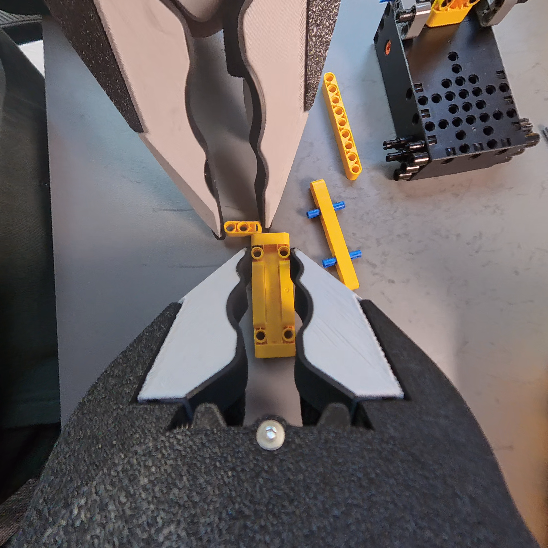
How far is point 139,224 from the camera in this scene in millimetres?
157

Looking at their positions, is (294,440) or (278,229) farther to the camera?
(278,229)

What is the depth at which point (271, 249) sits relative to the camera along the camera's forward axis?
0.151m

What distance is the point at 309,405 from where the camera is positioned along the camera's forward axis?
14.4 cm

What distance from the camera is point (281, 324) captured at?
0.145 m

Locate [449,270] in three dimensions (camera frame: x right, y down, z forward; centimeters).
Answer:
(11.0, -0.2, 15.6)

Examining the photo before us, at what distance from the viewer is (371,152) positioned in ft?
0.542

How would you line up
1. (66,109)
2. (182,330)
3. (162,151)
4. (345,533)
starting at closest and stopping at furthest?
(345,533)
(182,330)
(162,151)
(66,109)

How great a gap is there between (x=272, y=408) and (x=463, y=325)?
0.126 metres

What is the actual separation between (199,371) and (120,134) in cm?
17.2

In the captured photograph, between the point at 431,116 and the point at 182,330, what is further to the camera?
the point at 431,116

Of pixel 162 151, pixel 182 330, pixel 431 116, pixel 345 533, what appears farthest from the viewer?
pixel 431 116

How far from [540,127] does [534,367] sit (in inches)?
6.17

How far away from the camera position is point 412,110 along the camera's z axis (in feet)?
0.482

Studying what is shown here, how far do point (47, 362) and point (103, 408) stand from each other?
0.442ft

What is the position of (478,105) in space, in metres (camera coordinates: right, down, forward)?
(0.120, -0.099, 0.147)

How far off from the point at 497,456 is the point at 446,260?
0.380ft

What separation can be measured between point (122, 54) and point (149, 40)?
0.40 inches

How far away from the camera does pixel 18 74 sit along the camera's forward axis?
0.166m

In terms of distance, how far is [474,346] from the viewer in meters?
0.150

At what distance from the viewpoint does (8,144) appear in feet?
0.480

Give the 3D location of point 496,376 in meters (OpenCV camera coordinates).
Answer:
(0.132, 0.061, 0.148)

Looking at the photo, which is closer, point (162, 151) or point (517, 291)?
point (162, 151)
